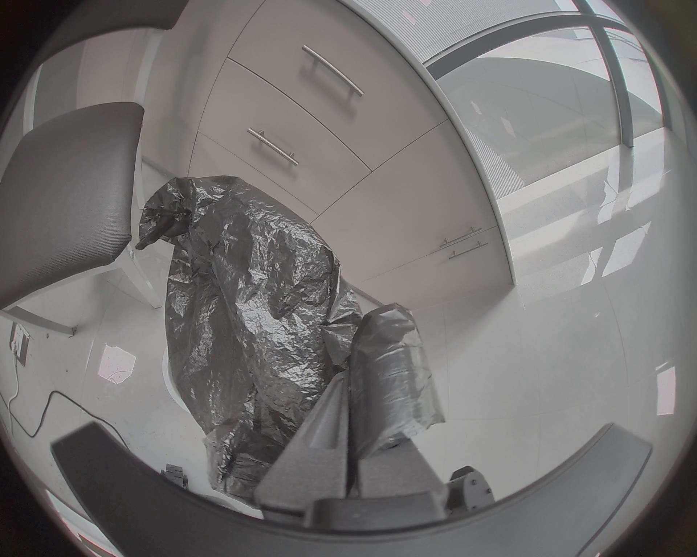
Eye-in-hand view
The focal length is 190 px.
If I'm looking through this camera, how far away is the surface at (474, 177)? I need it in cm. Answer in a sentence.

The distance between the lens and the surface at (474, 177) is 38.7cm.

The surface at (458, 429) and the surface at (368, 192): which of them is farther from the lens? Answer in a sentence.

Between the surface at (458, 429) and the surface at (368, 192), the object deeper in the scene is the surface at (458, 429).

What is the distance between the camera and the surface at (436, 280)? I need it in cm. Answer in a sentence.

The image puts the surface at (436, 280) at a depth of 79.0cm.

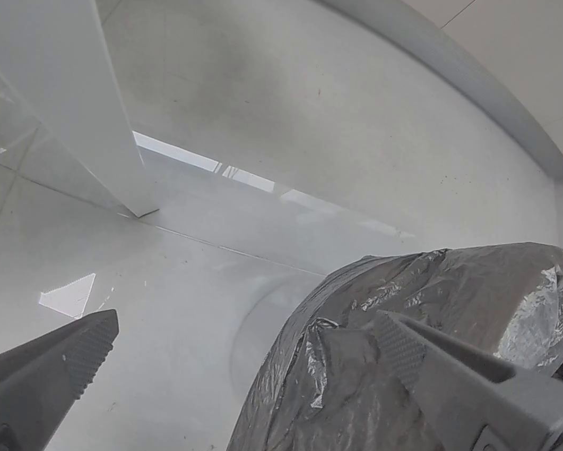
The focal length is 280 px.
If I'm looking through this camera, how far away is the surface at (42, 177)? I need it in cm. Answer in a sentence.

The distance between the lens and the surface at (42, 177) is 22.2cm.

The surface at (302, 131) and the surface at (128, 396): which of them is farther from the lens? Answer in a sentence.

Between the surface at (302, 131) and the surface at (128, 396), the object deeper in the scene is the surface at (302, 131).

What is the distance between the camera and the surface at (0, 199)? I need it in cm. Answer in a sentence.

The image puts the surface at (0, 199) at a depth of 20.0cm.

